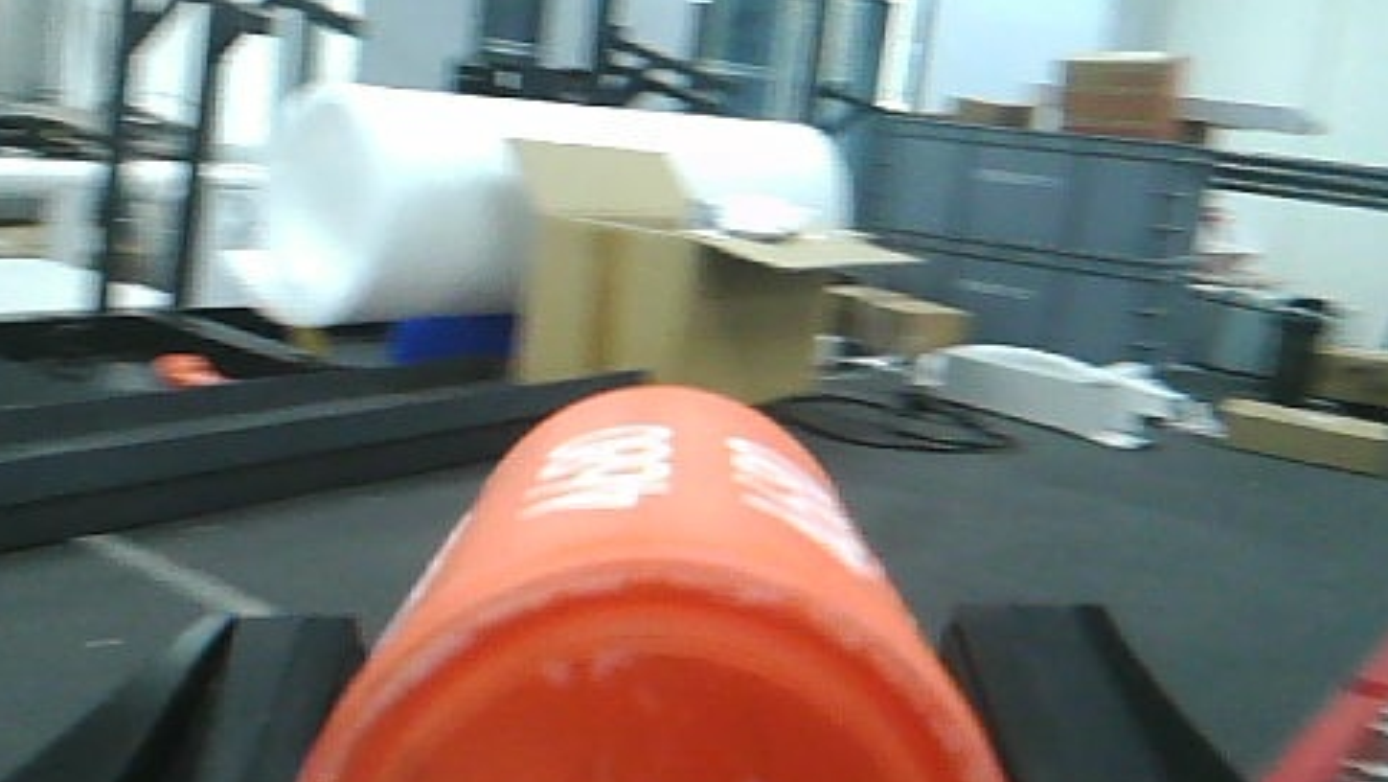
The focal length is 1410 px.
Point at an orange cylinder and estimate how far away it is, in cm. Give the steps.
Position in the image: (662, 734)
Opposite edges: (331, 717), (975, 717)
Apparent size = 975 - 331 = 644 px
Actual size: about 4.1 cm
Depth = focal length * actual size / apparent size = 1410 * 4.1 / 644 = 9.0 cm
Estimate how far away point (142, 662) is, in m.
0.91
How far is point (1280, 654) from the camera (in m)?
1.09
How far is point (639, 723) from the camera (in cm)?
9.0
